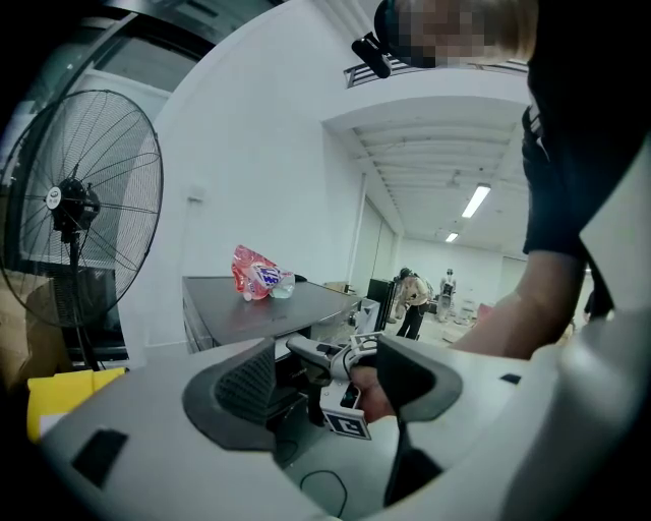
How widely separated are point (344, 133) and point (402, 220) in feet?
11.50

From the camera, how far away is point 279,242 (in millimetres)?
1211

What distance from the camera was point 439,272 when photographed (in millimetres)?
4042

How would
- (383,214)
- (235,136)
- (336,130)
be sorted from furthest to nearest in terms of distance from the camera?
1. (383,214)
2. (336,130)
3. (235,136)

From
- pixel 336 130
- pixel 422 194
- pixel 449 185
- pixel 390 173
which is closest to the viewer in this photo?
pixel 336 130

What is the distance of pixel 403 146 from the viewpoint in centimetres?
168.9

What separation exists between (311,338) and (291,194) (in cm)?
118.1

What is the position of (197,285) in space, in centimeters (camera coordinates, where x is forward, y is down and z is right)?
(43.0, 8.2, -44.3)

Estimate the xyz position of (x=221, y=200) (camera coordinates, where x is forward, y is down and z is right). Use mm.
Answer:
(787, -368, -644)

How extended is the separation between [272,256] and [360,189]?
1.86m

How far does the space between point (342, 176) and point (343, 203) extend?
345 mm

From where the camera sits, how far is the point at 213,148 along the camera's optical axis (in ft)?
2.16

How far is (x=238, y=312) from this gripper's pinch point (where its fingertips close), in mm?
324

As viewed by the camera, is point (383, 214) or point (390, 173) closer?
point (390, 173)

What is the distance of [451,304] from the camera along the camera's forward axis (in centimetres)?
360.8

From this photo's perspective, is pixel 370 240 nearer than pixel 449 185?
No

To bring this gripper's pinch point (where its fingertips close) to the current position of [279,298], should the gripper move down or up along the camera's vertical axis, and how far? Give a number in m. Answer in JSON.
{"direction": "down", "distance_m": 0.074}

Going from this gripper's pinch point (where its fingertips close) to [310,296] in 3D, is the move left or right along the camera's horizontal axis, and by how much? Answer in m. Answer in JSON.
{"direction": "left", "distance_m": 0.073}

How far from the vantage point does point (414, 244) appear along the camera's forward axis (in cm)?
454.7

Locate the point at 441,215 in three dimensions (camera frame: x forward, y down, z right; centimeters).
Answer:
(318.6, -114.6, 283.4)

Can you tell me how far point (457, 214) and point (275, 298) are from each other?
164.14 inches

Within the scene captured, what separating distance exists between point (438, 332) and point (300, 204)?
387.9 cm

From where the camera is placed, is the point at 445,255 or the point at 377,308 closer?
the point at 377,308

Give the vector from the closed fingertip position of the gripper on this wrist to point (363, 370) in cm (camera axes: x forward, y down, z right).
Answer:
(7.2, 9.8, 4.2)

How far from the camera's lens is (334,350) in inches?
9.03

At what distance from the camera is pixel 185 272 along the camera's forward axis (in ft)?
2.23

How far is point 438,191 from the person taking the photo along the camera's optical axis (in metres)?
2.39
